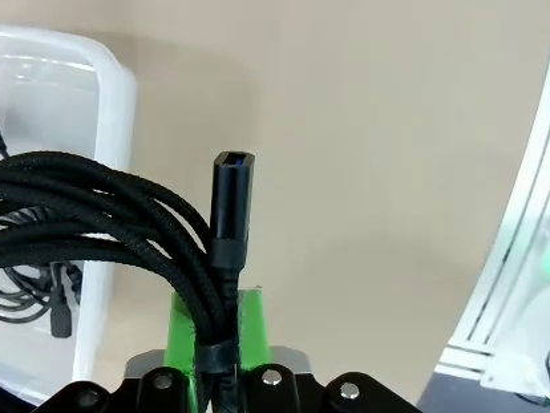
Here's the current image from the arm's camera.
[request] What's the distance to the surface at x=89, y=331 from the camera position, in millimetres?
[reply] 365
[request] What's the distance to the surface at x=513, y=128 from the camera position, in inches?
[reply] 16.1
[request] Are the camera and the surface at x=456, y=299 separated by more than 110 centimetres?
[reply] no
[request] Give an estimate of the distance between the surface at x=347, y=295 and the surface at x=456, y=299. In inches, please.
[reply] 4.5
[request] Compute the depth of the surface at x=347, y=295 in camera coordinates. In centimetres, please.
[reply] 46.3
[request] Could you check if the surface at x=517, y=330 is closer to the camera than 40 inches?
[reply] yes
